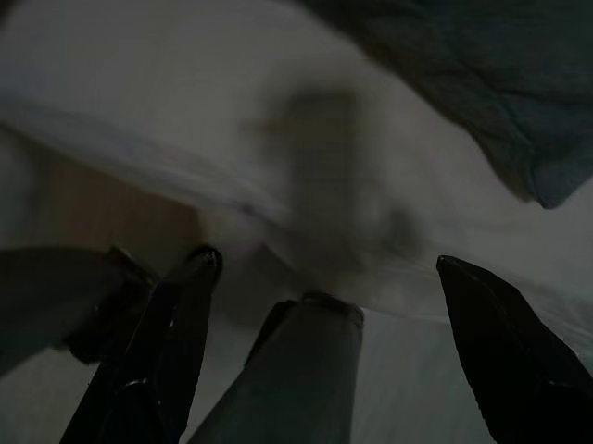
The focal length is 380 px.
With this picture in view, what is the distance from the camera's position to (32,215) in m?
0.925

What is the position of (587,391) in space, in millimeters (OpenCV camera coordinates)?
(50, 30, 64)

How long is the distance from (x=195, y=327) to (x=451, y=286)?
0.070 m

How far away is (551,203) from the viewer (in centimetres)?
19.5

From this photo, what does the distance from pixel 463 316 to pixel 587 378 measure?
3.1cm

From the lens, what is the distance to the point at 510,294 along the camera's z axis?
0.085m

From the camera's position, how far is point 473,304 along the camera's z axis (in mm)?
91

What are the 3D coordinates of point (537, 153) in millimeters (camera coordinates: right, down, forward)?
(118, -31, 180)

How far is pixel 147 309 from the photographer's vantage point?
7.8 cm

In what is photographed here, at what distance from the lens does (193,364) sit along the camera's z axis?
84mm

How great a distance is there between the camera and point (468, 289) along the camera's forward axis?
0.095 metres

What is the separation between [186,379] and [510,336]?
6.8cm

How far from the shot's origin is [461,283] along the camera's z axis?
0.099m

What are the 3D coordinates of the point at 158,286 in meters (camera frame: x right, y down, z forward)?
(-0.031, 0.016, 0.084)

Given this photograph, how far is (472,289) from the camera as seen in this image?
9.3 centimetres

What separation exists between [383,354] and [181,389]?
624mm
